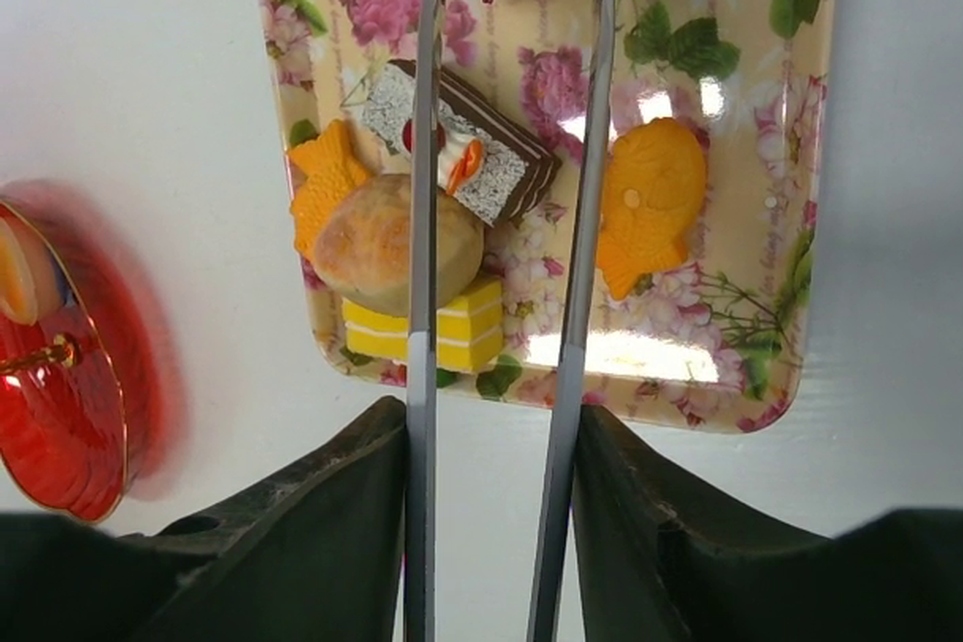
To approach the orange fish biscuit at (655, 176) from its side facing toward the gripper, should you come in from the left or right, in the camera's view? left
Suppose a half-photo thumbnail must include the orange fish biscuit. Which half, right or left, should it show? right
